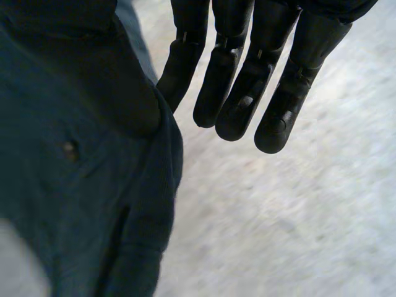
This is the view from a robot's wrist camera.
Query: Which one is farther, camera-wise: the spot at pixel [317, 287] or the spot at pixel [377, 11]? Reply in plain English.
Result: The spot at pixel [377, 11] is further.
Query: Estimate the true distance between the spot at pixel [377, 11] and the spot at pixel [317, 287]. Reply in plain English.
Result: The distance is about 0.875 m.
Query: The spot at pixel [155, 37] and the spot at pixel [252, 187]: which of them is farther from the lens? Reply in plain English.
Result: The spot at pixel [155, 37] is further away.
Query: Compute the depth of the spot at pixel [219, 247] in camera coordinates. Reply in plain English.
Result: I'd say 0.535 m.
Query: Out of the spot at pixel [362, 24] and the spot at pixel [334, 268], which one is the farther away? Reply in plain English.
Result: The spot at pixel [362, 24] is the farther one.
